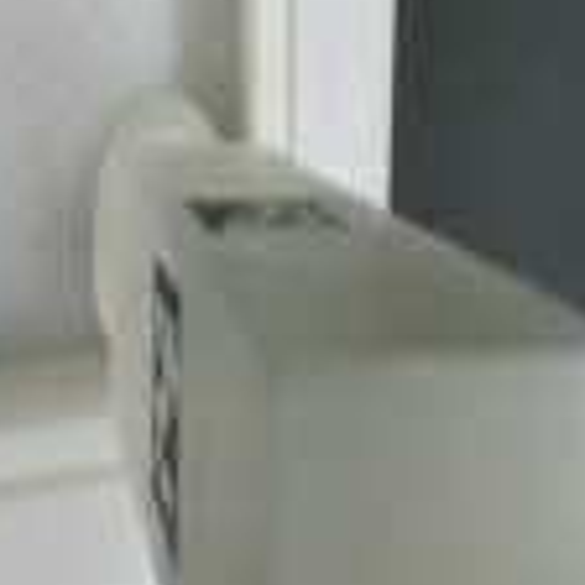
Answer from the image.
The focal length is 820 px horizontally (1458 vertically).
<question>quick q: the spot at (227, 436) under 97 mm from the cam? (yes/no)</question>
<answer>yes</answer>
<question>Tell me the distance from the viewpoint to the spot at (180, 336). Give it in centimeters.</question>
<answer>about 8.4 cm</answer>
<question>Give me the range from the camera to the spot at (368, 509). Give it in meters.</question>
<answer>about 0.066 m</answer>
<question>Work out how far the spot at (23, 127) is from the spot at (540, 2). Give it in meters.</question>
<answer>about 0.128 m</answer>
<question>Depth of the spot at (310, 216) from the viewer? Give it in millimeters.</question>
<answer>about 95 mm</answer>
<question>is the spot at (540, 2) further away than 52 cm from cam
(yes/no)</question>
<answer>no</answer>
